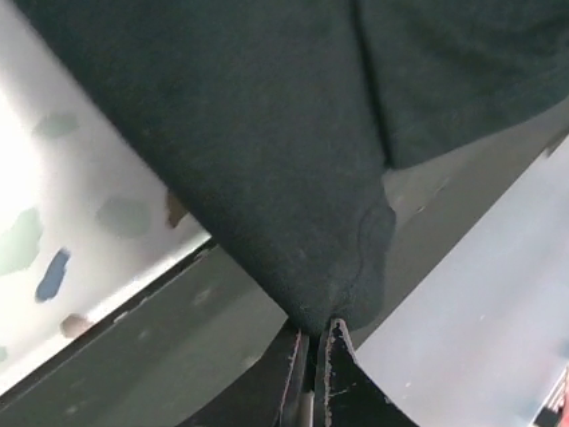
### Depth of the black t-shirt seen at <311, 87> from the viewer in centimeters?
19.8 cm.

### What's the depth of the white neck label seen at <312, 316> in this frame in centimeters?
I don't see a white neck label.

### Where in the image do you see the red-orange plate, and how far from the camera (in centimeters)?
I'd need a view that shows the red-orange plate, and this one doesn't.

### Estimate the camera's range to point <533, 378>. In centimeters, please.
54.0 cm.

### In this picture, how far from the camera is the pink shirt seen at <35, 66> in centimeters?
I can't tell, because I don't see any pink shirt.

